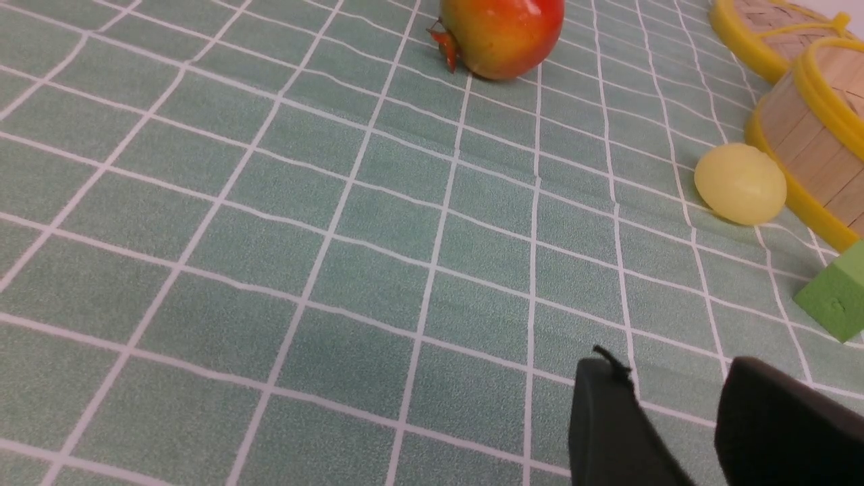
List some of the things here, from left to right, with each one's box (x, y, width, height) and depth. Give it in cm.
1. yellow potato: [695, 143, 91, 82]; 35.2 cm
2. round wooden basket: [709, 0, 148, 84]; 56.1 cm
3. round wooden basket: [745, 37, 119, 215]; 38.9 cm

